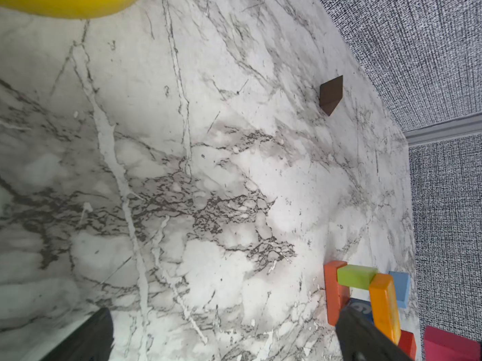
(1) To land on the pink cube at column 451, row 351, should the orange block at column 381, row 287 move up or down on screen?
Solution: Down.
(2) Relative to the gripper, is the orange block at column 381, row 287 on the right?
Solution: Yes.
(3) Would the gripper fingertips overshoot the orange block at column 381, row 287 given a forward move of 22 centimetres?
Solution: Yes.
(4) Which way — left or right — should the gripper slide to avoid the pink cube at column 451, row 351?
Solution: Left.
